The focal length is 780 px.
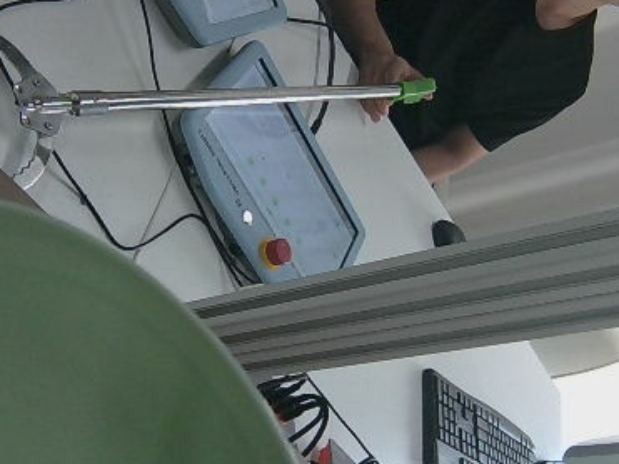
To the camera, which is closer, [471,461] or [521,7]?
[471,461]

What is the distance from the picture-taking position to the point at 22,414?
218mm

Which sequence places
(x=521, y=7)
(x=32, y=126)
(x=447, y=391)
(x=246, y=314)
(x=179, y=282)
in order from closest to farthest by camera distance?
(x=246, y=314), (x=32, y=126), (x=179, y=282), (x=447, y=391), (x=521, y=7)

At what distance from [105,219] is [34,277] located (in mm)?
478

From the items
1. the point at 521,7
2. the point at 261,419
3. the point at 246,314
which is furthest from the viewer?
the point at 521,7

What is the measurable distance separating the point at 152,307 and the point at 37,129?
441 millimetres

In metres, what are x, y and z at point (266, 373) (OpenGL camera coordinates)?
(-0.030, -0.096, -0.526)

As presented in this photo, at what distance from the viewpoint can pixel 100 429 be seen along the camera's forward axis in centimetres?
22.0

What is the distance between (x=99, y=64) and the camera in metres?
0.722

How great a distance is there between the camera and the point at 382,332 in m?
0.464

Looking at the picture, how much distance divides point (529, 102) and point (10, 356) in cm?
139.2

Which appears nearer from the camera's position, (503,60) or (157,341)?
(157,341)

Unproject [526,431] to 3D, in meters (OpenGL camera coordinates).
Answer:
(0.418, -0.385, -1.513)

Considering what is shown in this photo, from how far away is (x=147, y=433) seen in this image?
220 millimetres

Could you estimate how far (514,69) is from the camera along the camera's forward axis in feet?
4.763

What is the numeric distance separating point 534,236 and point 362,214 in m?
0.698

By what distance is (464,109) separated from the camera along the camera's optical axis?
151.7cm

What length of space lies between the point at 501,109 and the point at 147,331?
1373mm

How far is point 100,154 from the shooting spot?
697 mm

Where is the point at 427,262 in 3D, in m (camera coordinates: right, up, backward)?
(0.066, -0.017, -0.436)

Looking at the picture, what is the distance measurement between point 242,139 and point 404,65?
0.446 meters

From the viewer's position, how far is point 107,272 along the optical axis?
0.710 ft

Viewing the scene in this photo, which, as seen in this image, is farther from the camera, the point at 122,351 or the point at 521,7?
the point at 521,7
